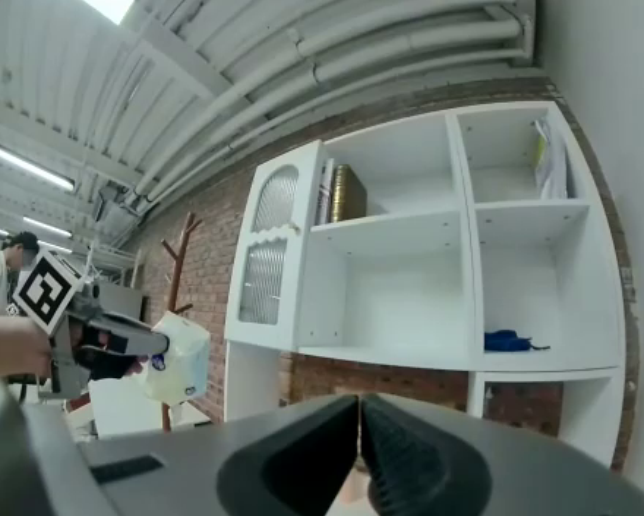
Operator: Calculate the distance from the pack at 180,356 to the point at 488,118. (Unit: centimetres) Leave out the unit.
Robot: 83.4
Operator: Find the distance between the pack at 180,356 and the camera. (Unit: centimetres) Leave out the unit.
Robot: 26.1
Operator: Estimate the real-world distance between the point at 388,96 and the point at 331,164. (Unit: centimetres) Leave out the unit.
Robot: 83.0
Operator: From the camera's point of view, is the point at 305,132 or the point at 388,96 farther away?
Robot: point at 305,132
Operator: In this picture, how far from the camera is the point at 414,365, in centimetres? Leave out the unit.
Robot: 35.6
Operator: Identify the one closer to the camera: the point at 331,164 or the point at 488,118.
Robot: point at 488,118
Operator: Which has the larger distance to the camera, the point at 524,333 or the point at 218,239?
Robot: point at 218,239
